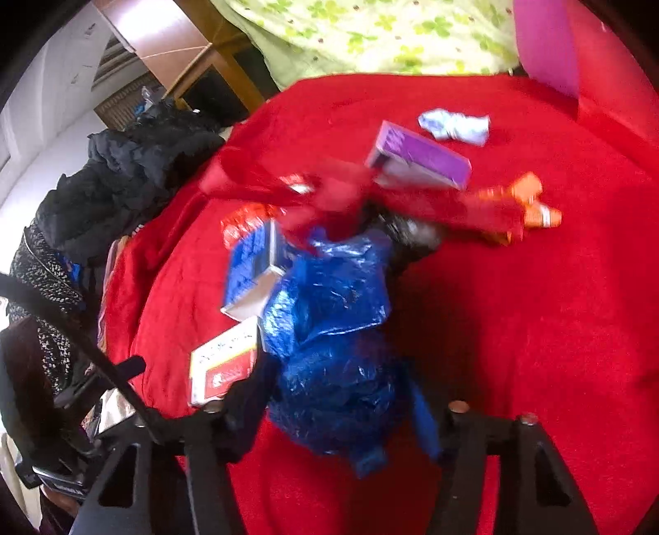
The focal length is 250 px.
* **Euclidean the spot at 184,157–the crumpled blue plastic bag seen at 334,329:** 67cm
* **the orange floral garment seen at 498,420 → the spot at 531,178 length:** orange floral garment not found
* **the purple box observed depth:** 9cm
